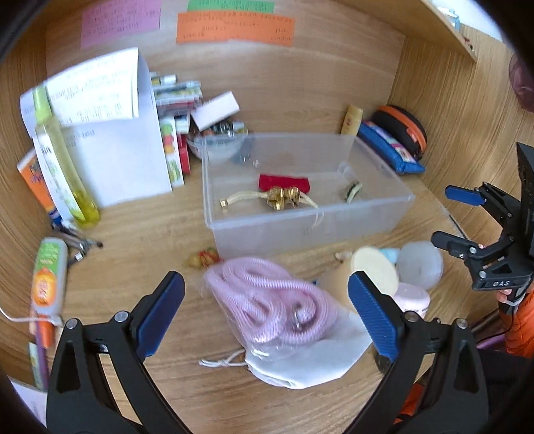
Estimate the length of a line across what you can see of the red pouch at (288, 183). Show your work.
Real size ≈ 7.9 cm
Endpoints: (258, 182), (309, 185)
Apparent size = sqrt((309 - 258)^2 + (185 - 182)^2) = 51 px
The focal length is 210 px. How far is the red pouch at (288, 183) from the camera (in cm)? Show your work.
Depth = focal length * real size / apparent size = 210 * 7.9 / 51 = 32.5 cm
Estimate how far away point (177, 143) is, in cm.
25.7
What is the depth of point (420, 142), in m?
0.347
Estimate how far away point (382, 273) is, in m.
0.153
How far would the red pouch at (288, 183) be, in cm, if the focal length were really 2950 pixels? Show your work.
Depth = focal length * real size / apparent size = 2950 * 7.9 / 51 = 457.0 cm
